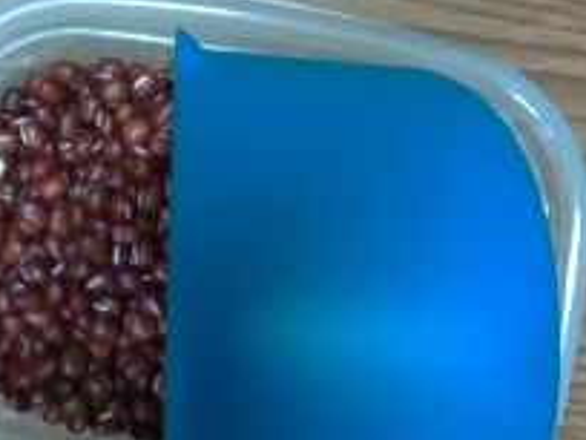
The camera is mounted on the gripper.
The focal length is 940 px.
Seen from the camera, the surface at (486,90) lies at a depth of 0.22 m.
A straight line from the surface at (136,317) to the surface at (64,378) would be 0.02 m long.
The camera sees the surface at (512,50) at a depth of 0.30 m.
